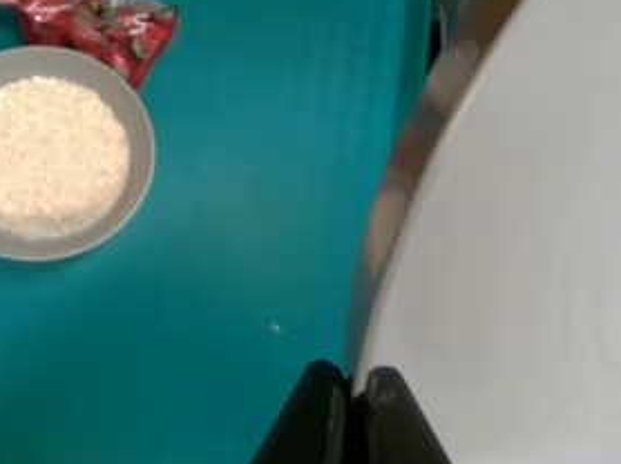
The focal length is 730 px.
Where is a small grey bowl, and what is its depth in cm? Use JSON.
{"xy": [45, 61], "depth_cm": 42.3}
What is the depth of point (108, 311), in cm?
43.0
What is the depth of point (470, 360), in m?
0.112
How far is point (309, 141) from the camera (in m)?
0.501
